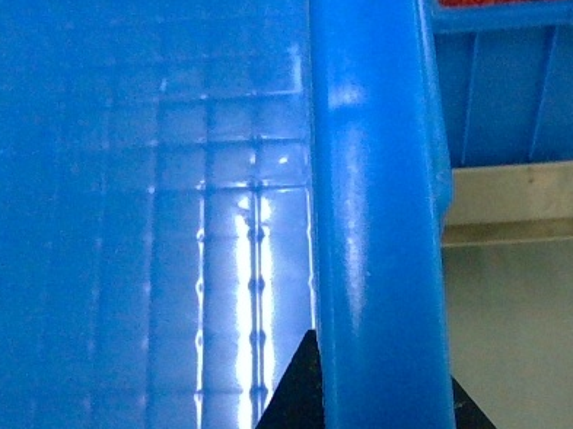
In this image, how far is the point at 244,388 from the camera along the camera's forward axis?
216 mm

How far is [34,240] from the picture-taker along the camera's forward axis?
0.802 feet

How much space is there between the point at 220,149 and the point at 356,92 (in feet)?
0.57

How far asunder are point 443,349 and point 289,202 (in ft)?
0.55

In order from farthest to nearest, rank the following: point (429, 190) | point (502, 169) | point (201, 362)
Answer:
point (502, 169), point (201, 362), point (429, 190)

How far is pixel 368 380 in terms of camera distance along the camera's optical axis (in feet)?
0.23

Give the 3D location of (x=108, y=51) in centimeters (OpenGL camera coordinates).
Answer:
(-8.1, 7.4, -26.9)

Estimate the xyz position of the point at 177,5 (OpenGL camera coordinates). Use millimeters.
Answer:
(-51, 98, -274)

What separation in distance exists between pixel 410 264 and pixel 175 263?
0.17 meters

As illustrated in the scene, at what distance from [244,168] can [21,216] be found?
0.313 ft

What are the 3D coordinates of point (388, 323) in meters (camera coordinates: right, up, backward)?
(0.013, -0.013, -0.072)

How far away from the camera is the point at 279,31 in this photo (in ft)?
0.87

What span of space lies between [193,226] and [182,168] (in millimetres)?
27

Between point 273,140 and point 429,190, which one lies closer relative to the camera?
point 429,190

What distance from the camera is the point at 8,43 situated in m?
0.27

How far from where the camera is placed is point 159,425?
21.6 centimetres

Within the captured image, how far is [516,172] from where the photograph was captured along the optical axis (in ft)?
1.81

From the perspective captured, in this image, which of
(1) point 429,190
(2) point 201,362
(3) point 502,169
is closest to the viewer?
(1) point 429,190

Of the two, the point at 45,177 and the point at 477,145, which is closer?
the point at 45,177

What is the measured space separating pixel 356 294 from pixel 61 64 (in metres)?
0.24

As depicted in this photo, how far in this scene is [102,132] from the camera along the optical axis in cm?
25.7

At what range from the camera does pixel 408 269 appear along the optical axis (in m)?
0.07

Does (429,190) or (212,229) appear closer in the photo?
(429,190)
